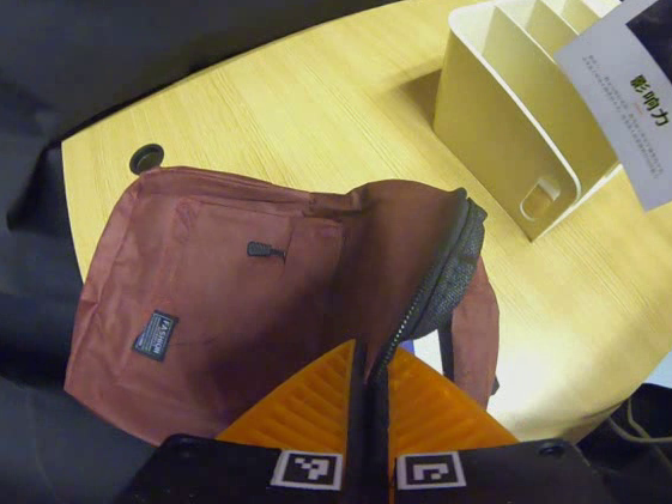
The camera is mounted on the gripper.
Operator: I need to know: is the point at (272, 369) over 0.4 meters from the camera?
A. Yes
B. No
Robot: B
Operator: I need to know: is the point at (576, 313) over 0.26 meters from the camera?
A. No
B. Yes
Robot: B
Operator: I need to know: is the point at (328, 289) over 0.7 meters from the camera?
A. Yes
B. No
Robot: B
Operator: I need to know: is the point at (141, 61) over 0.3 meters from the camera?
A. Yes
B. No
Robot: A
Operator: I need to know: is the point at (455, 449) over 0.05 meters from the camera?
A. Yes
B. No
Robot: A
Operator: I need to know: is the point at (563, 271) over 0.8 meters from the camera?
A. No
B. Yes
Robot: A
